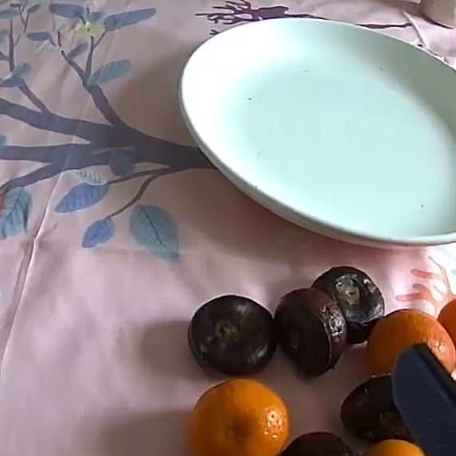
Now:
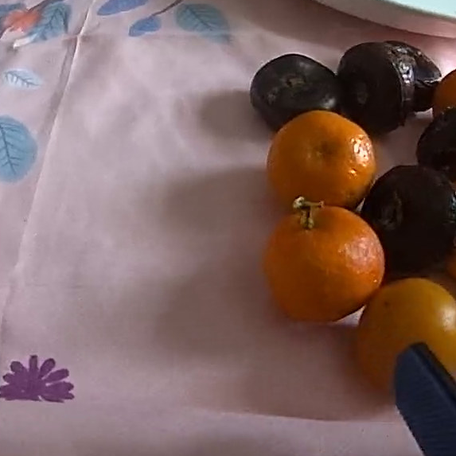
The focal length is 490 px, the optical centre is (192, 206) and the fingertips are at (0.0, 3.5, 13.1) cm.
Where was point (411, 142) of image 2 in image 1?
[342, 386]
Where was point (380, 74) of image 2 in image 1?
[312, 329]
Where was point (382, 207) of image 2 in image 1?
out of view
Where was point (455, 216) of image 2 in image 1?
out of view
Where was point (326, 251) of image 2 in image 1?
out of view
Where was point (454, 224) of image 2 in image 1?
out of view
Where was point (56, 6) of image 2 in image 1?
[18, 194]
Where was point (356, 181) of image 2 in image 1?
[264, 454]
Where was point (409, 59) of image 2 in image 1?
[351, 296]
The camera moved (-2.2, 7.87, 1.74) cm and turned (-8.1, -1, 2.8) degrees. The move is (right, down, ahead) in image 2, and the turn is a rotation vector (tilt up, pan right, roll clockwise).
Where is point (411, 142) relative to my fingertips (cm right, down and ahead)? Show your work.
Match in image 1: (342, 386)
Lens distortion: too large to triangulate
Depth ≈ 20.8 cm
Right of the camera ≈ 10.1 cm
Down from the camera ≈ -3.0 cm
Offset = (right, down, depth) - fingertips = (10.1, -3.0, 20.8) - (0.0, 3.5, 13.1) = (10.1, -6.5, 7.7) cm
Between the fingers? no
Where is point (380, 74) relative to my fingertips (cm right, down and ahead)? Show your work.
Match in image 1: (312, 329)
Lens distortion: too large to triangulate
Depth ≈ 19.4 cm
Right of the camera ≈ 8.1 cm
Down from the camera ≈ -5.7 cm
Offset = (right, down, depth) - fingertips = (8.1, -5.7, 19.4) - (0.0, 3.5, 13.1) = (8.1, -9.2, 6.3) cm
Between the fingers? no
